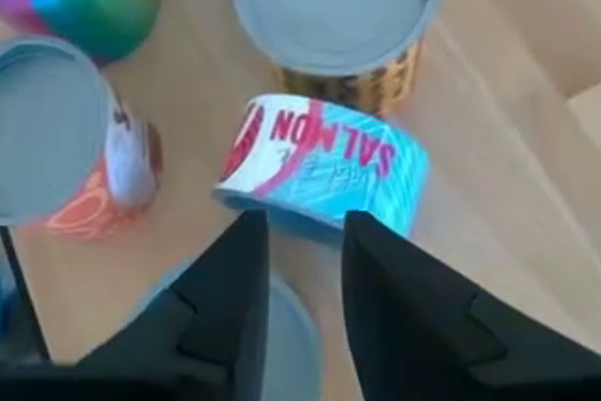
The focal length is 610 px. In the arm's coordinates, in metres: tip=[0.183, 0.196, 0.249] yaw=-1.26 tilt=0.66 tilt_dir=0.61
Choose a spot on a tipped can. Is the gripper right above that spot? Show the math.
Tipped can: pixel (323, 168)
Where the gripper would land: (372, 273)
Offset right in the picture ≈ -0.005 m
Offset up in the picture ≈ 0.025 m
Picture right, in the arm's axes = (cos(yaw), sin(yaw)) = (cos(-1.26), sin(-1.26)) = (0.306, -0.952)
Picture up, in the arm's axes = (-sin(yaw), cos(yaw)) = (0.952, 0.306)
Move = offset right × picture right + offset up × picture up = -0.005 × (0.306, -0.952) + 0.025 × (0.952, 0.306) = (0.022, 0.012) m
Target = tip + move = (0.183, 0.196) + (0.022, 0.012) = (0.205, 0.208) m
Length of the move = √(0.022² + 0.012²) = 0.025 m
Lined up (within 0.02 m)? 0.025 ≥ 0.02, so no
